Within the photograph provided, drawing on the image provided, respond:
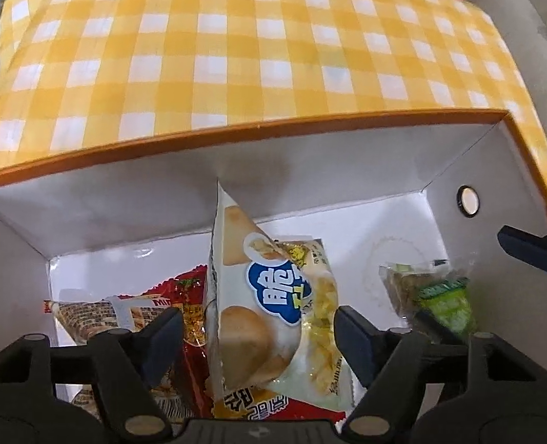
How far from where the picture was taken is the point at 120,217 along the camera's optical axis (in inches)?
7.76

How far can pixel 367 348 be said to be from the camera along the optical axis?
0.352 ft

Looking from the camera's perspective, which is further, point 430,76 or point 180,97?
point 430,76

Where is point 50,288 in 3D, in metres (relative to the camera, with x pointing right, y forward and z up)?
(-0.144, 0.216, -0.043)

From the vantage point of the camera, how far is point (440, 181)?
271 millimetres

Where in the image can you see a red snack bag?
[190,326]

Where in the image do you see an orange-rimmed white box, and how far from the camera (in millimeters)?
[236, 133], 155 millimeters

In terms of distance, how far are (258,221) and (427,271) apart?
0.121m

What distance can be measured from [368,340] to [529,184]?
6.37 inches

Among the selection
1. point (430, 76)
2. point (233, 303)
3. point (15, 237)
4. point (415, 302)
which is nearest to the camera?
point (233, 303)

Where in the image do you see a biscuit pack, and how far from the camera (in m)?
(102, 317), 0.176 m

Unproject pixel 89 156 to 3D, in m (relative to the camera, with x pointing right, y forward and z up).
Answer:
(-0.073, 0.139, 0.026)

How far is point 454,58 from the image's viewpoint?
14.91 inches

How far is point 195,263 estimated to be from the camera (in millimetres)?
243

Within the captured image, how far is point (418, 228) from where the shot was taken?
285 millimetres

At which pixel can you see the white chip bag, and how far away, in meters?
[257,306], 0.153 meters

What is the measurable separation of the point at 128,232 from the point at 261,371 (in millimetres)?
120

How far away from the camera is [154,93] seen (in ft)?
0.931

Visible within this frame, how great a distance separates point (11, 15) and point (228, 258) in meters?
0.473

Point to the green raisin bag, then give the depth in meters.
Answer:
(436, 296), 0.229 meters

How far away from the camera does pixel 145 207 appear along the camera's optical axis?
193 mm
